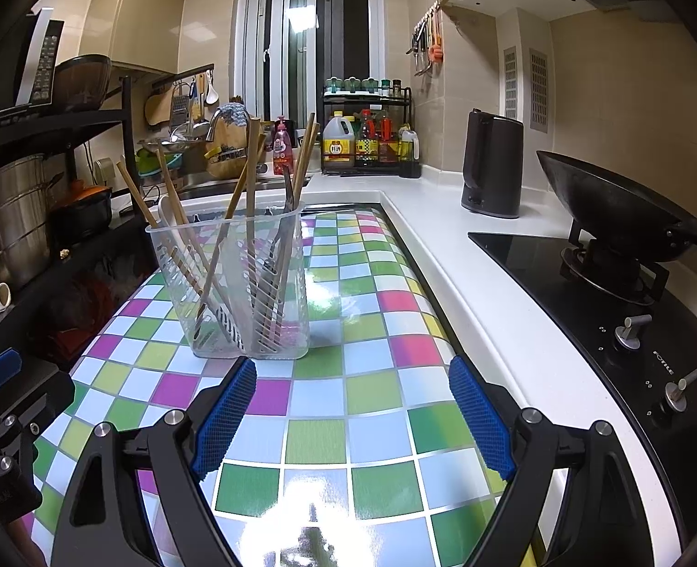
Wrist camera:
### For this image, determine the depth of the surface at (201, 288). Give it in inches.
10.0

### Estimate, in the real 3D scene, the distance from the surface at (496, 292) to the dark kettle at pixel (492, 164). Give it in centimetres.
40.0

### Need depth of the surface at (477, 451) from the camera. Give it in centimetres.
17.8

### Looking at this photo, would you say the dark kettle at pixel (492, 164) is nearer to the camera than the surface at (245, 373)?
no

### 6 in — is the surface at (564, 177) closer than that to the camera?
no

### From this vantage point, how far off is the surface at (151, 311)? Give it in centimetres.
35.3

